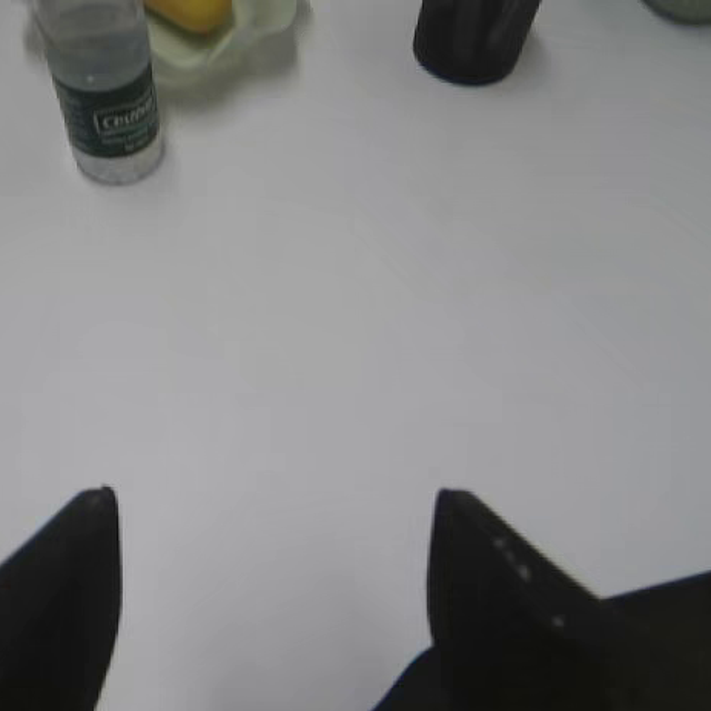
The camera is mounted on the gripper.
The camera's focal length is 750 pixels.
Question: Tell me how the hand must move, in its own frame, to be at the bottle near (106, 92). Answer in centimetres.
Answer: left by 8.9, up by 5.0 and forward by 34.7

